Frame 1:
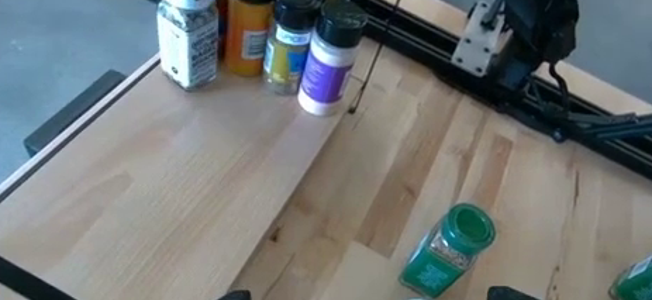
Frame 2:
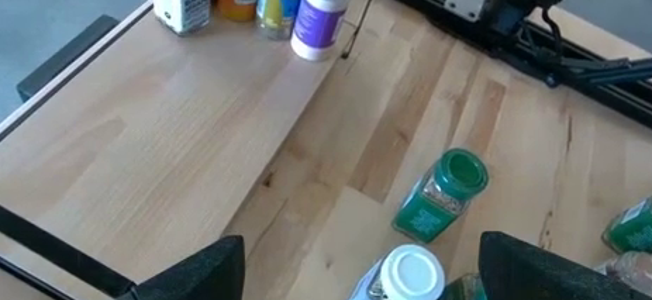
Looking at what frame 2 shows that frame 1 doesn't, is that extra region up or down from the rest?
Down.
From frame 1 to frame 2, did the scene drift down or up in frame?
Up.
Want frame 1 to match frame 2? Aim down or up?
Down.
